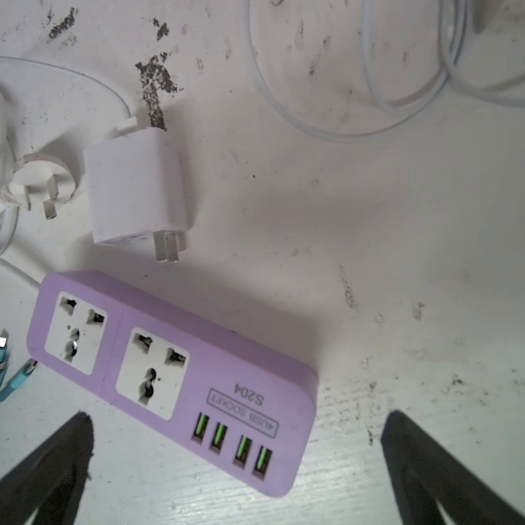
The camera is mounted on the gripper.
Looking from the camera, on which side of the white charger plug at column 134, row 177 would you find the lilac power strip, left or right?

right

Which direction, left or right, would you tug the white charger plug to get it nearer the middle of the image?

right

